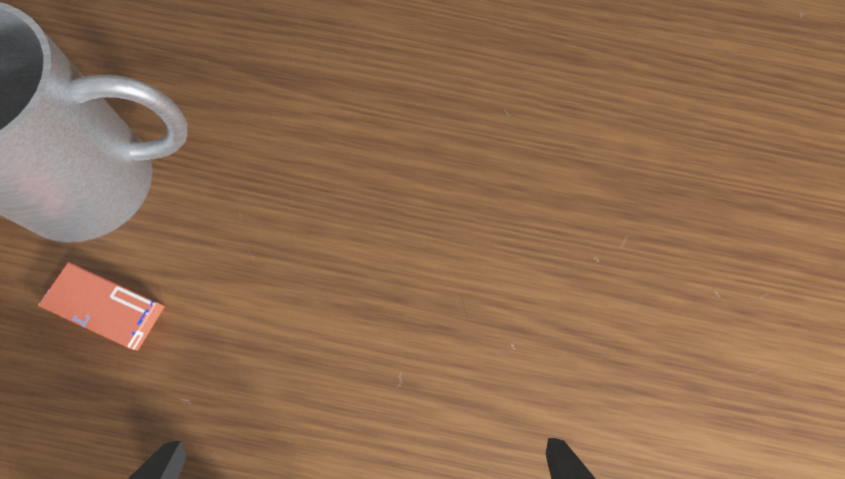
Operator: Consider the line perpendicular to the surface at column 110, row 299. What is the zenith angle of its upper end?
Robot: 0 deg.
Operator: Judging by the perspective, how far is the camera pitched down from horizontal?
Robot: 71 deg.
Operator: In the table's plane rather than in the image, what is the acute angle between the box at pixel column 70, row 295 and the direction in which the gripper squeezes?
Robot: 24 deg.
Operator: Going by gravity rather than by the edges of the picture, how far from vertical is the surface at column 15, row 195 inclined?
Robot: 0 deg.
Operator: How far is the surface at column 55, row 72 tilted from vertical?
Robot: 1 deg.
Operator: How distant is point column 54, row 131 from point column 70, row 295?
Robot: 9.4 cm.
